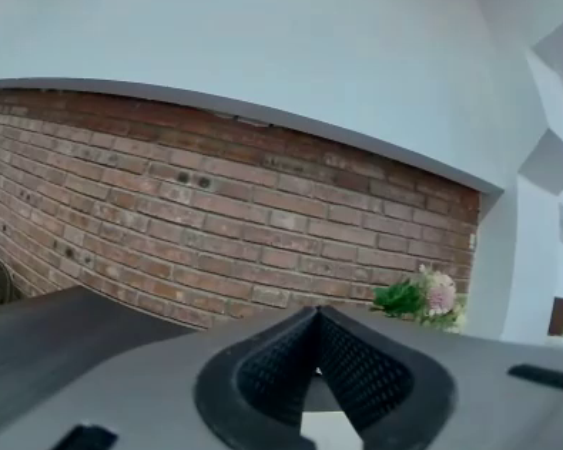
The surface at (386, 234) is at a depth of 66 cm.
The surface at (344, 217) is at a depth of 66 cm.
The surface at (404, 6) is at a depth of 54 cm.
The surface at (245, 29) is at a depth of 52 cm.
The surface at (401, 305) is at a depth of 47 cm.
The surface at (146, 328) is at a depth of 54 cm.
